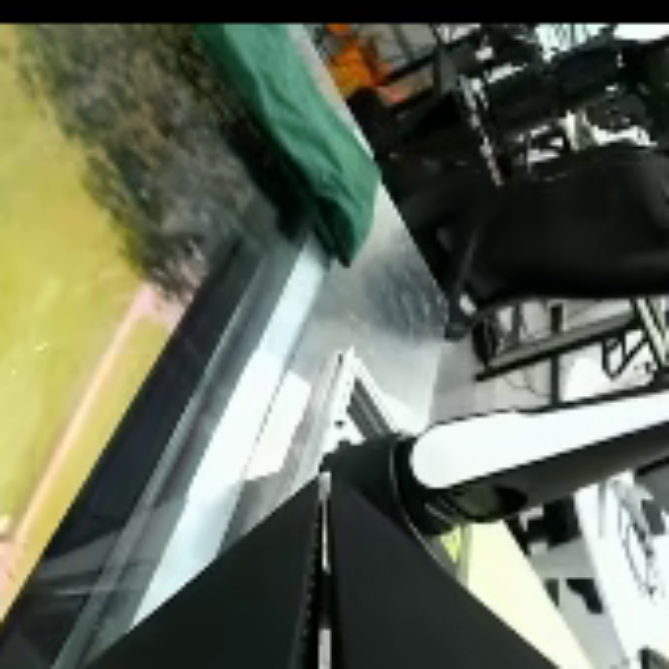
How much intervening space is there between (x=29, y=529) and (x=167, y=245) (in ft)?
0.925

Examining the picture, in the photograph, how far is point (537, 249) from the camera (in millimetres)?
2085

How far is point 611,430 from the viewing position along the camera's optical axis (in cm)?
66.4

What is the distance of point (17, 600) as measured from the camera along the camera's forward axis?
0.520 m

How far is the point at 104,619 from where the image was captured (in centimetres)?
57.2

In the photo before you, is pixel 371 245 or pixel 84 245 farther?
pixel 371 245

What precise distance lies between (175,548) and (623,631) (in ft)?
4.185

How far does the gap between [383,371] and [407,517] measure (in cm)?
32.2

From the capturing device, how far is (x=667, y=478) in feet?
5.627

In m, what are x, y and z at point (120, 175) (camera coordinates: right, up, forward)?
(-0.164, 0.122, 0.725)

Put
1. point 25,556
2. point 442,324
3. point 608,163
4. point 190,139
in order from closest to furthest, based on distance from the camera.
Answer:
point 25,556, point 190,139, point 442,324, point 608,163

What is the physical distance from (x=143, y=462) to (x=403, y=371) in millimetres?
504

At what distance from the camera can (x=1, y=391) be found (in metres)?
0.555

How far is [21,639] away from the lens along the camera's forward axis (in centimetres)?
51.4

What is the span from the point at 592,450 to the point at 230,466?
27.2 centimetres

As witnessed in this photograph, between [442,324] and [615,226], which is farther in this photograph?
[615,226]

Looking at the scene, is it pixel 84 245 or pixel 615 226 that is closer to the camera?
pixel 84 245

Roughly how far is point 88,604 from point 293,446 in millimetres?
290

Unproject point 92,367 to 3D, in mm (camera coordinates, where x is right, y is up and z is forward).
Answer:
(-162, -22, 631)

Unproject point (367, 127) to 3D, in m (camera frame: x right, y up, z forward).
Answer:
(0.075, 0.463, 2.137)

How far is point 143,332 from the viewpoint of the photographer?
0.693 meters

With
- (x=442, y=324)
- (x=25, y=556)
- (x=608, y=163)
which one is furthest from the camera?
(x=608, y=163)

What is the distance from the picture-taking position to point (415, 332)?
1.177 metres
